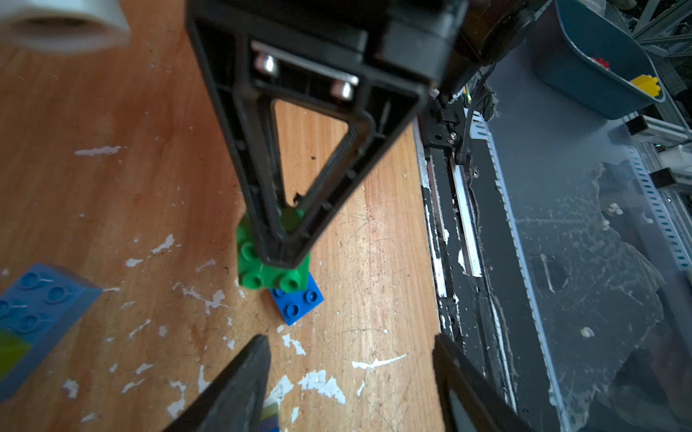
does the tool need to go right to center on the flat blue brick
nope
